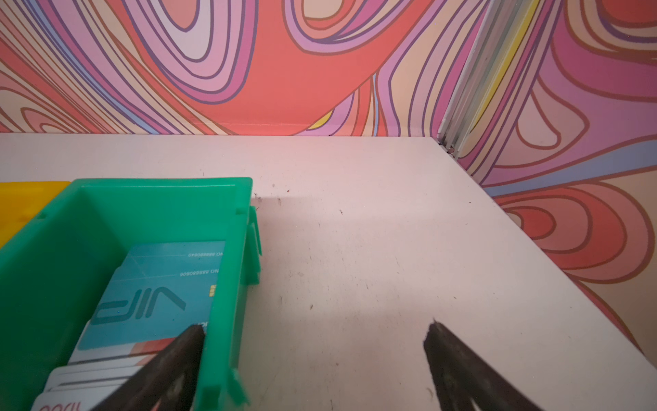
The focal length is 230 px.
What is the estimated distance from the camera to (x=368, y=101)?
411 mm

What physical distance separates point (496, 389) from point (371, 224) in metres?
0.195

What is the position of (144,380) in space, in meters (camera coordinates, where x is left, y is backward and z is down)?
(0.047, -0.063, 0.046)

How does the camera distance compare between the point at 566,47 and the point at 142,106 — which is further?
the point at 142,106

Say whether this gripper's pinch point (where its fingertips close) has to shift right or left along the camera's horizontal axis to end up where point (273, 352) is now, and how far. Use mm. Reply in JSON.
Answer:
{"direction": "left", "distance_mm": 29}

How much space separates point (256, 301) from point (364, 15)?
15.23 inches

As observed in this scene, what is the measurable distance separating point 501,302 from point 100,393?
0.285 m

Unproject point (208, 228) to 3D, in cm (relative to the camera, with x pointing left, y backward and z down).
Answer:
(9.3, -19.8, 1.9)

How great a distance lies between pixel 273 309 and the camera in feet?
0.595

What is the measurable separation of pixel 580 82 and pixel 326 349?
380 mm

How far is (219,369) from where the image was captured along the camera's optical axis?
0.089m

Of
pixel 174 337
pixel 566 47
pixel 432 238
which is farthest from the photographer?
pixel 566 47

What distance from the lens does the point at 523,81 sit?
1.057 feet

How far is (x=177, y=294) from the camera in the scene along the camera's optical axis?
167 millimetres

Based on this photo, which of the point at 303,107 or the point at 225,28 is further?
the point at 303,107

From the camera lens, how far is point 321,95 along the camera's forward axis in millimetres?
399

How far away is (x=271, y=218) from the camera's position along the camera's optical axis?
25.3 centimetres

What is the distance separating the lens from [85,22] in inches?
12.56

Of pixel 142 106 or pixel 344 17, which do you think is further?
pixel 142 106

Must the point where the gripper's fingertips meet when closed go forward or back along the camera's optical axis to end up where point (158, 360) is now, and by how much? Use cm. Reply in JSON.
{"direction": "back", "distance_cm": 2.3}

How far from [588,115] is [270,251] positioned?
0.370 m

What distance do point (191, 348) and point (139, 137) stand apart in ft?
1.308

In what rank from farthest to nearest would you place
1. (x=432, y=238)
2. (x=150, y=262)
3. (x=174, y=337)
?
1. (x=432, y=238)
2. (x=150, y=262)
3. (x=174, y=337)

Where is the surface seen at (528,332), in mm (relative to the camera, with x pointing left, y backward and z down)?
(-167, -180, 93)

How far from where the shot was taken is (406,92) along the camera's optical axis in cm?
40.6

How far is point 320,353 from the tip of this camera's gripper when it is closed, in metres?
0.082

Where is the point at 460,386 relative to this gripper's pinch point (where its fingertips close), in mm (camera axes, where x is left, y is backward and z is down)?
(-49, 18, 6)
